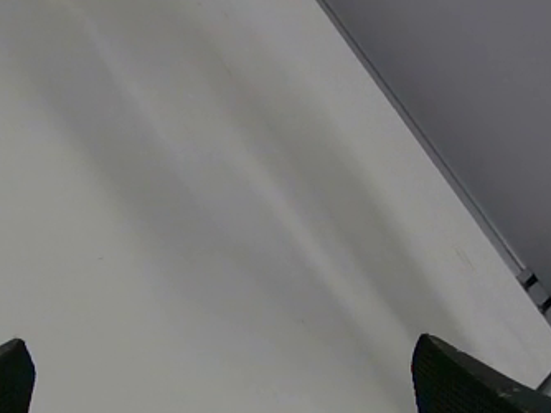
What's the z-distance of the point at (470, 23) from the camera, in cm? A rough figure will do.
77 cm
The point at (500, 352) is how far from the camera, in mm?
580 mm
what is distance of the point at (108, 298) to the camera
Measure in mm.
367 mm
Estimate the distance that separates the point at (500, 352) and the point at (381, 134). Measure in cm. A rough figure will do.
24 cm
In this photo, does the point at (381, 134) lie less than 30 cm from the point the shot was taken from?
no
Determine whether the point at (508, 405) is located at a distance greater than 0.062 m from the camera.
yes
